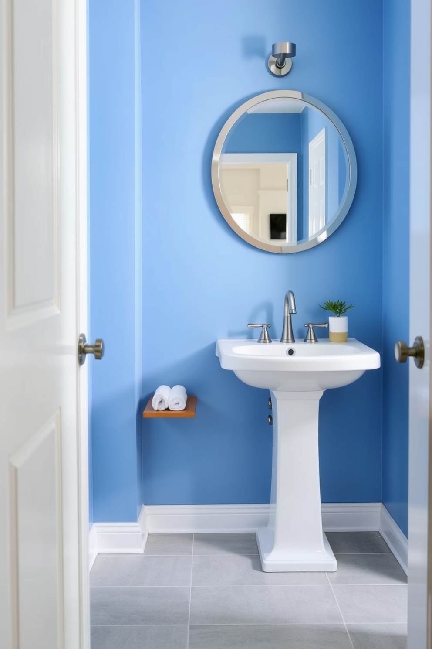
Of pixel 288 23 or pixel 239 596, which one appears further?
pixel 288 23

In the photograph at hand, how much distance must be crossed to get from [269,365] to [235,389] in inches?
23.4

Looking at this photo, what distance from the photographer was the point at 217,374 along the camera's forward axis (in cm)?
260

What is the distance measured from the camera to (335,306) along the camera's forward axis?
2486 mm

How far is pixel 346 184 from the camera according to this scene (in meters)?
2.52

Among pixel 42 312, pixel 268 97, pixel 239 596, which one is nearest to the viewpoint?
pixel 42 312

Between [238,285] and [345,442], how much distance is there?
0.84m

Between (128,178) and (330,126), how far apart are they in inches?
34.8

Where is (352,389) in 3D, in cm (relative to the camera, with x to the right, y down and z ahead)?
(60, 28, 260)

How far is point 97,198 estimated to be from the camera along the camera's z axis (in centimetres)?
233

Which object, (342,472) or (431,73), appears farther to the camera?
(342,472)

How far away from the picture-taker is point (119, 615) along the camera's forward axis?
76.2 inches

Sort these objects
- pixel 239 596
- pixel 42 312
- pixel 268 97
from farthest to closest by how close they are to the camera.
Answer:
pixel 268 97 → pixel 239 596 → pixel 42 312

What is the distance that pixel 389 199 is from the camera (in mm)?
2473

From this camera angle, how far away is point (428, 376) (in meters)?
1.06

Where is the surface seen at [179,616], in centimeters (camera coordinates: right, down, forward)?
(-12, 95, 192)

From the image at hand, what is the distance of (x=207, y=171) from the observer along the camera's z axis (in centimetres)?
253

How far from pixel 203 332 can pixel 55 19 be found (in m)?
1.61

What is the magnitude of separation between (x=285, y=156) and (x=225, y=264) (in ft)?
1.69

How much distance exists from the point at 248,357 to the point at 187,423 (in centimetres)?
67

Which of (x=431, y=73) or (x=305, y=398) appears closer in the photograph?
(x=431, y=73)

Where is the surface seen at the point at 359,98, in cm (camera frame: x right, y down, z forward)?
(61, -96, 253)

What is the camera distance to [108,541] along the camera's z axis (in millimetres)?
2408
